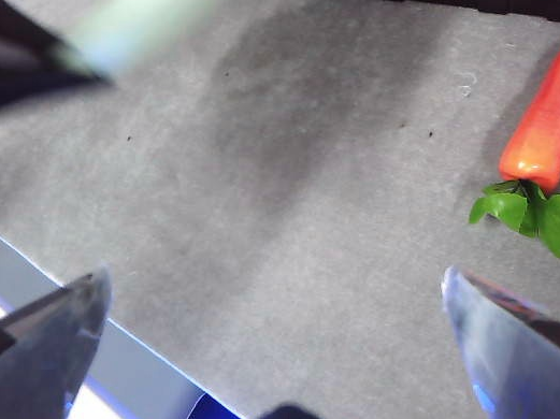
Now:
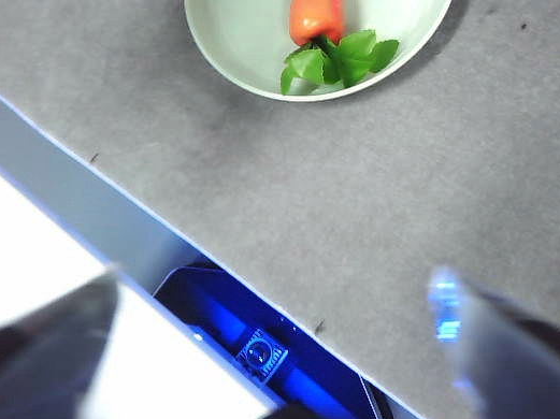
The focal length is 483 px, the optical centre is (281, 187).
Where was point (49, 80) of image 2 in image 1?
[52, 228]
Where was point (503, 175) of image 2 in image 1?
[429, 267]
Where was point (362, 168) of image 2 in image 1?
[308, 273]
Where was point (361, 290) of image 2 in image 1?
[314, 391]
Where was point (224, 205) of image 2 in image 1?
[192, 322]
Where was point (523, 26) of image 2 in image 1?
[431, 135]
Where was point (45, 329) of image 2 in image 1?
on the gripper
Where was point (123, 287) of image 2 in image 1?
[107, 410]
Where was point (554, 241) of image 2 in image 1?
hidden
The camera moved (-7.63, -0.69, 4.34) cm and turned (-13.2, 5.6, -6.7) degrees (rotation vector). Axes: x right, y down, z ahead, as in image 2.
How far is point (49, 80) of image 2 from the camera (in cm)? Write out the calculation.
In image 1: (52, 228)
Lens distortion: small
Corrected for the turn = (52, 228) rotated by (13.2, -5.6, 6.7) degrees = (-9, 83)
Shift in x = -9 - 49 = -58 px
Pixels from centre = -9 - 281 = -290 px
Depth = (focal length * move right - pixels from centre * move ahead) / shift = (483 * (-7.63) - (-290) * 4.34) / (-58) = (-3685.29 - (-1258.6)) / (-58) = -2426.69 / (-58) = 41.8 cm
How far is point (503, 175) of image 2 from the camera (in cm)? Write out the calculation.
In image 1: (429, 267)
Lens distortion: small
Corrected for the turn = (429, 267) rotated by (13.2, -5.6, 6.7) degrees = (373, 168)
Shift in x = 373 - 503 = -130 px
Pixels from centre = 373 - 281 = 92 px
Depth = (focal length * move right - pixels from centre * move ahead) / shift = (483 * (-7.63) - 92 * 4.34) / (-130) = (-3685.29 - 399.28) / (-130) = -4084.57 / (-130) = 31.4 cm
